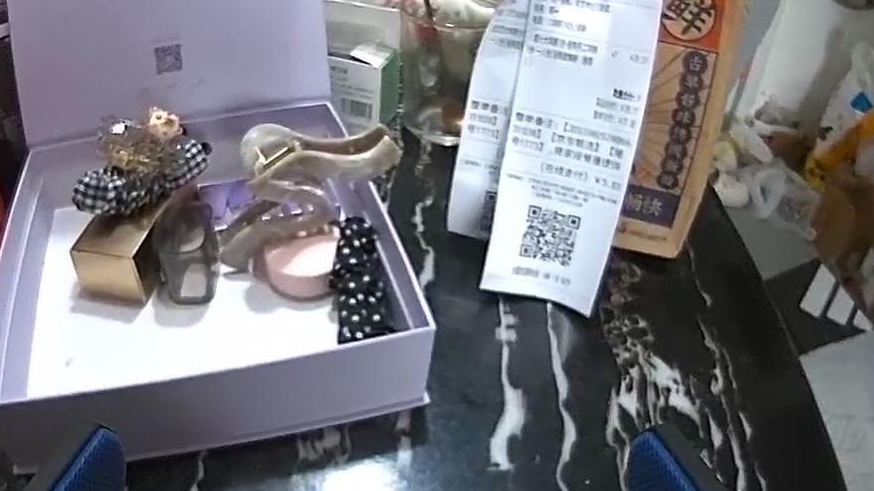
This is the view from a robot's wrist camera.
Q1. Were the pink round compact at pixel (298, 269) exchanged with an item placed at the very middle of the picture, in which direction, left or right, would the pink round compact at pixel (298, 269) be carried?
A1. right

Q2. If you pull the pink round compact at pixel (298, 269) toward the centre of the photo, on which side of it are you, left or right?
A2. right

